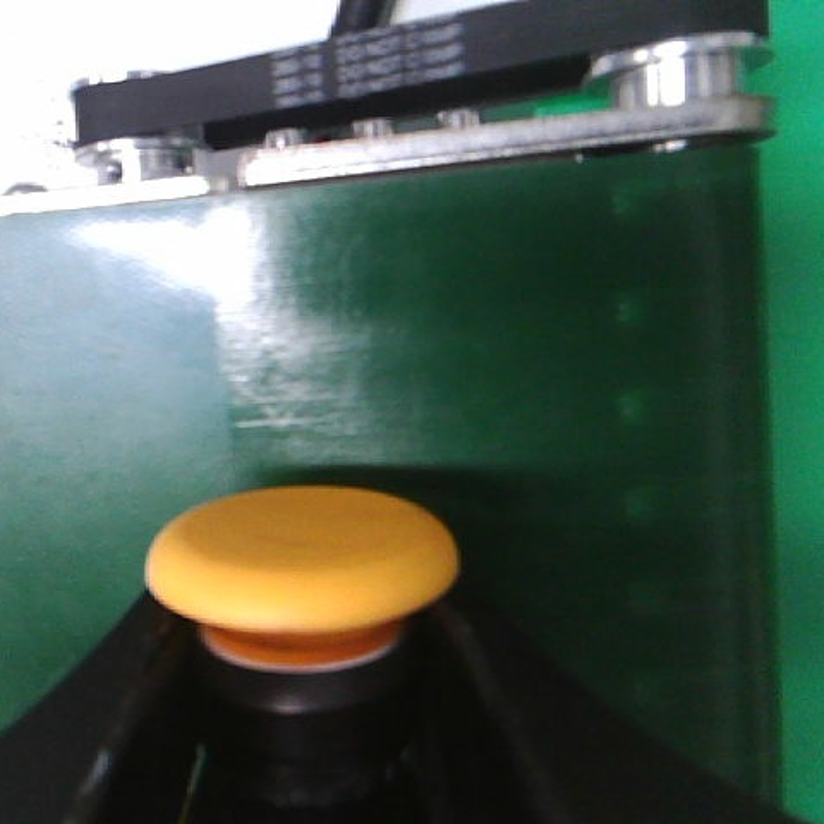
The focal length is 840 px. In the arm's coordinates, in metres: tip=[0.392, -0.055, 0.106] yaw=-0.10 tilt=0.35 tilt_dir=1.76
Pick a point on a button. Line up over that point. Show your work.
Button: pixel (301, 558)
Going straight down, the gripper lands at: (319, 624)
Offset right in the image ~ 0.000 m
Offset up in the image ~ 0.015 m
Image right, in the arm's axes = (cos(yaw), sin(yaw)) = (cos(-0.10), sin(-0.10)) = (0.995, -0.100)
Image up, in the arm's axes = (-sin(yaw), cos(yaw)) = (0.100, 0.995)
Move = offset right * image right + offset up * image up = 0.000 * (0.995, -0.100) + 0.015 * (0.100, 0.995) = (0.002, 0.015) m
Target = tip + move = (0.392, -0.055) + (0.002, 0.015) = (0.394, -0.040) m
Distance to move = sqrt(0.002**2 + 0.015**2) = 0.015 m
Already lined up (within 0.02 m)? 0.015 < 0.02, so yes
